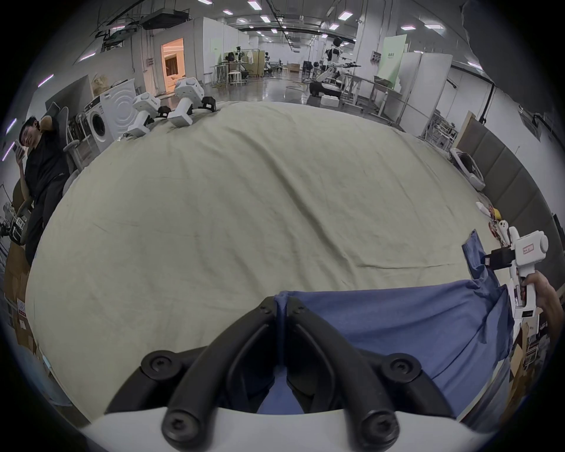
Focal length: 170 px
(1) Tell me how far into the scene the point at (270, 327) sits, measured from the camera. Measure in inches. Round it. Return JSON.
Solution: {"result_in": 3}
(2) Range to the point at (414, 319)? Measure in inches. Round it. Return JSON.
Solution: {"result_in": 6}
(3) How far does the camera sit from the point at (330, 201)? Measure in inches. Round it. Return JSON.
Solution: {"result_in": 10}
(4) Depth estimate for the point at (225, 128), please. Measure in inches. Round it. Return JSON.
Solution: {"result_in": 17}
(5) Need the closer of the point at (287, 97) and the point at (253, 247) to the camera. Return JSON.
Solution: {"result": "point at (253, 247)"}
